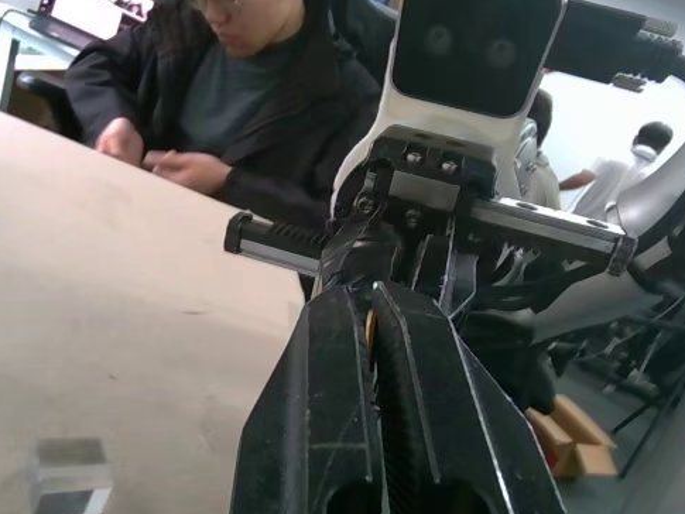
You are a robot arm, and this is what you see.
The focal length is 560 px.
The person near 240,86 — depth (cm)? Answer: 96.2 centimeters or so.
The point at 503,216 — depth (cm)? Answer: About 16.9 centimeters from the camera.
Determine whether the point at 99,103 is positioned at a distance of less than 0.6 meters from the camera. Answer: no
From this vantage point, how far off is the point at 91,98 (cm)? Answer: Depth: 100.2 centimeters.
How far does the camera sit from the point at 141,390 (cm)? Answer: Somewhere near 30.8 centimeters.
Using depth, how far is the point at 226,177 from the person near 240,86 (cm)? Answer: 18.9 centimeters
